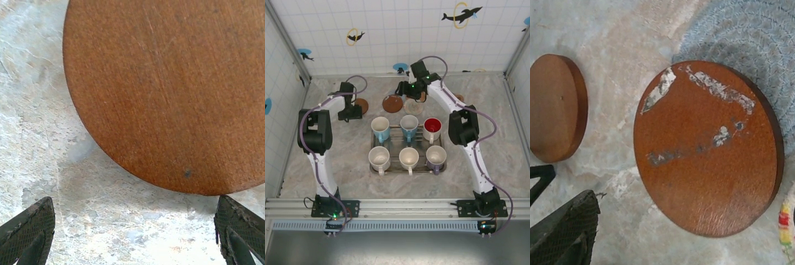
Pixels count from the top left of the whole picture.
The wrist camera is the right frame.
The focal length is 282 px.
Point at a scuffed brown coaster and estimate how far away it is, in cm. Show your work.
Position in the image: (710, 147)
Edges: (708, 61), (708, 236)
Apparent span = 236 - 61 = 175 px
True span ≈ 10.6 cm
Distance = focal length · true span / apparent span = 282 · 10.6 / 175 = 17.1 cm
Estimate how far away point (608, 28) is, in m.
0.248
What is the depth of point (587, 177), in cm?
26.0
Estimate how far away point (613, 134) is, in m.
0.240
